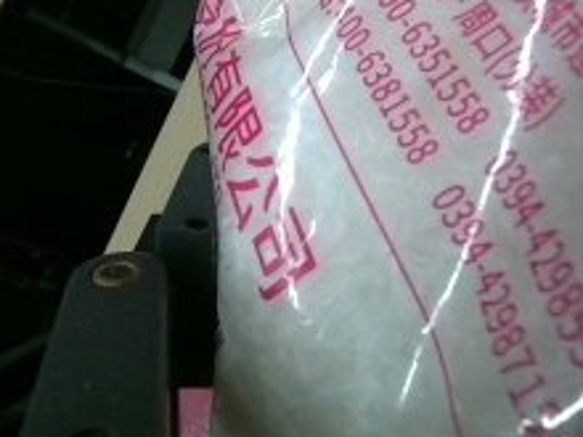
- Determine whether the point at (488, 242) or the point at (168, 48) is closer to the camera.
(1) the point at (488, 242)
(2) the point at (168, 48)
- 1
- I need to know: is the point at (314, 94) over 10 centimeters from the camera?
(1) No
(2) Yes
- 1
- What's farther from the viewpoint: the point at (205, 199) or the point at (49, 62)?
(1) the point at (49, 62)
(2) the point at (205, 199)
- 1
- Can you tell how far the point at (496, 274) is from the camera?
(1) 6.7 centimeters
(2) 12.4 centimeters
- 1
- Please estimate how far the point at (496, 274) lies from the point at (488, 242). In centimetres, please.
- 0.4 centimeters
